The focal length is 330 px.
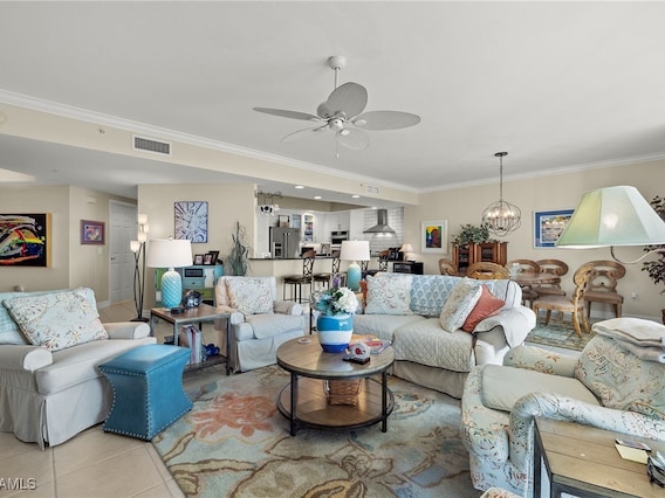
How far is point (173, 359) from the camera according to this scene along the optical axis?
243 centimetres

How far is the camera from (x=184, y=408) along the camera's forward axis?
98.3 inches

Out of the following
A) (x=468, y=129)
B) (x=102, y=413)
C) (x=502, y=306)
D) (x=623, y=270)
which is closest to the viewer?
(x=102, y=413)

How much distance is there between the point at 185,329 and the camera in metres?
3.17

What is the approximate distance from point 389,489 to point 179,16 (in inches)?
118

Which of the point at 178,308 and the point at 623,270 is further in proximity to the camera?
the point at 623,270

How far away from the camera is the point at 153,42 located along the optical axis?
2.30m

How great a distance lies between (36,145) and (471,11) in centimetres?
415

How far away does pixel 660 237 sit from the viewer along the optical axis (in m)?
1.32

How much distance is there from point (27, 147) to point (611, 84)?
225 inches

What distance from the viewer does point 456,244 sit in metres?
7.11

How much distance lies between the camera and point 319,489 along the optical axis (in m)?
1.75

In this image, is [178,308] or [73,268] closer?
[178,308]

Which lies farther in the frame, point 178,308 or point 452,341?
point 178,308

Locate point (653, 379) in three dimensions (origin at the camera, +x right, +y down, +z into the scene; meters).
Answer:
(1.37, 0.56, 1.42)

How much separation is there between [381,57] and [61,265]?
22.1 feet

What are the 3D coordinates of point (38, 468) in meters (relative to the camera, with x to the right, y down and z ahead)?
(-1.72, 1.28, 1.92)

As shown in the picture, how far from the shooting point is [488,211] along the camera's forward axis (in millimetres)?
6930

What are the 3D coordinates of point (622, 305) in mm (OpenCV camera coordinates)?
(4666, 916, 5365)

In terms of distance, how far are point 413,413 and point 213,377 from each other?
1923mm

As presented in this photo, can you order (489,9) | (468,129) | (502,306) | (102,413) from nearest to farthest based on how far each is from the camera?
1. (489,9)
2. (102,413)
3. (502,306)
4. (468,129)

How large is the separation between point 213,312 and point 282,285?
2681mm

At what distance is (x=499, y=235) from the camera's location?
6884mm
